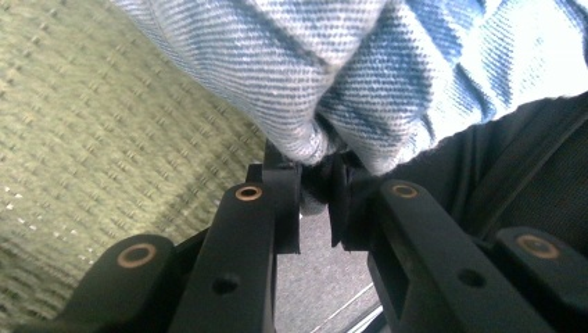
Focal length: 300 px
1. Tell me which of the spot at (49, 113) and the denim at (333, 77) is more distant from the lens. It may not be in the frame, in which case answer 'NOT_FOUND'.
Probably the spot at (49, 113).
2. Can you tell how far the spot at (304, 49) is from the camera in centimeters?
6.0 centimetres, roughly.
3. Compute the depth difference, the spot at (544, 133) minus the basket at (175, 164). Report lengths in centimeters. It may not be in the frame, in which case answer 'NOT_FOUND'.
NOT_FOUND
